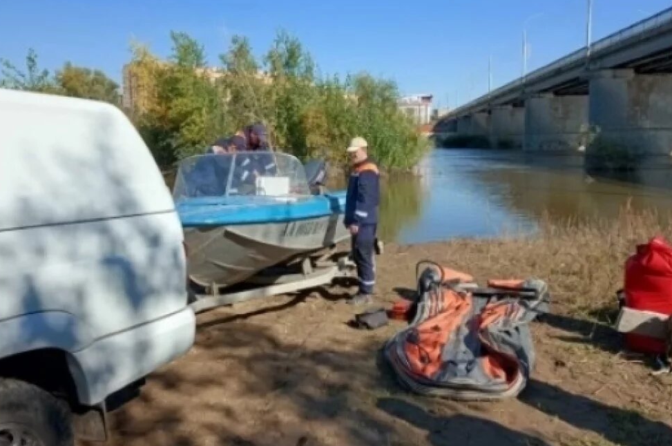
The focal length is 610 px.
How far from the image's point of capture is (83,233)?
9.30ft

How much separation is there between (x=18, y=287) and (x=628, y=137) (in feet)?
154

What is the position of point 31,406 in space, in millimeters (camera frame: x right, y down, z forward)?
(-1328, 802, 2608)

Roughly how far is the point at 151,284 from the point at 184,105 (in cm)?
2831

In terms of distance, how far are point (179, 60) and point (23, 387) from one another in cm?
2948

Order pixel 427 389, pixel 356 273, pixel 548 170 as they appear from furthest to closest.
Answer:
pixel 548 170, pixel 356 273, pixel 427 389

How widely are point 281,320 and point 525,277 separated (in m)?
3.40

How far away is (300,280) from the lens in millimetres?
6707

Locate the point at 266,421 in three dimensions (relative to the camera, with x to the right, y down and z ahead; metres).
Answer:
(-0.45, 1.27, 3.88)

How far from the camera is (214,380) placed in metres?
4.55

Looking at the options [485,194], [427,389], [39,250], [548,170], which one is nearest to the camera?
[39,250]

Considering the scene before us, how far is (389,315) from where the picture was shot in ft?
20.1

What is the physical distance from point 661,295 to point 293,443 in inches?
129

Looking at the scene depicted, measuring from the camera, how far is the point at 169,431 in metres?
3.73

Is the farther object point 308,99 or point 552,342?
point 308,99

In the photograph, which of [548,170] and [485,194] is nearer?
[485,194]

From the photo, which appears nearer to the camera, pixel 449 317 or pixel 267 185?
pixel 449 317

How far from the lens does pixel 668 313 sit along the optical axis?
16.3ft

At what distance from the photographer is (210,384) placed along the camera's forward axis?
177 inches

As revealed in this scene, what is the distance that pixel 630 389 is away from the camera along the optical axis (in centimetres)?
440

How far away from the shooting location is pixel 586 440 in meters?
3.65

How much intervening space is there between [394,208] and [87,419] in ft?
59.2

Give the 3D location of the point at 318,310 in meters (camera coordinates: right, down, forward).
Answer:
(-0.20, 0.94, 6.57)
